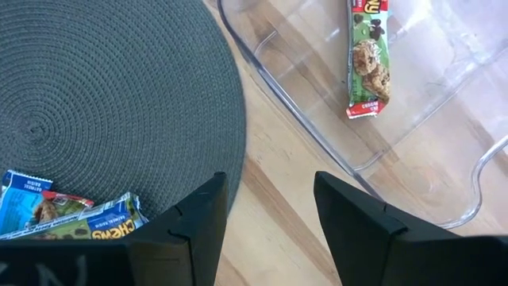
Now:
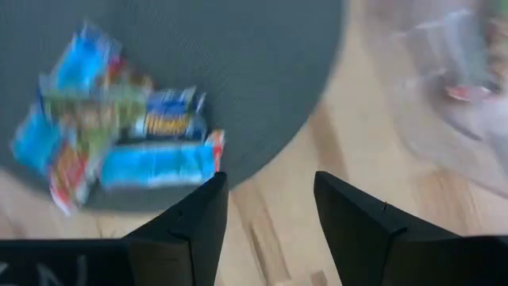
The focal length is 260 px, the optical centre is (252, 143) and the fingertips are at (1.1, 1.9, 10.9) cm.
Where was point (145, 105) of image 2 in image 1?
[88, 224]
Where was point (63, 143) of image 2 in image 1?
out of view
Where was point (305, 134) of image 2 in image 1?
[245, 193]
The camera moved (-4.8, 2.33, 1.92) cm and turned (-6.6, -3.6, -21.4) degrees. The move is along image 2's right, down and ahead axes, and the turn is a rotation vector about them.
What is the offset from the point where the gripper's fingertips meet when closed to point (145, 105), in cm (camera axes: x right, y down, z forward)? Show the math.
Match in image 1: (88, 224)
Lens distortion: small
Without the rotation = (88, 224) rotated by (6.6, 3.6, 21.4) degrees = (100, 132)
Shift in x = 100 - 145 = -45 px
Pixels from centre = 100 - 252 = -152 px
Depth = (focal length * move right - pixels from centre * move ahead) / shift = (260 * (-4.8) - (-152) * 1.92) / (-45) = (-1248 - (-291.84)) / (-45) = -956.16 / (-45) = 21.2 cm
Right of the camera = (x - centre x) * depth / focal length = (145 - 252) * 21.2 / 260 = -8.7 cm
Down from the camera = (y - centre y) * depth / focal length = (105 - 143) * 21.2 / 260 = -3.1 cm
Offset = (right, down, depth) - fingertips = (-8.7, -3.1, 21.2) - (1.1, 1.9, 10.9) = (-9.8, -5.0, 10.3) cm
Between the fingers? no
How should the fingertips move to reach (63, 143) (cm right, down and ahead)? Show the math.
Match in image 1: out of view, so can't triangulate
Depth: about 21.1 cm
Right of the camera: about -15.6 cm
Down from the camera: about 0.0 cm
Offset = (right, down, depth) - fingertips = (-15.6, 0.0, 21.1) - (1.1, 1.9, 10.9) = (-16.7, -1.9, 10.2) cm
Between the fingers? no
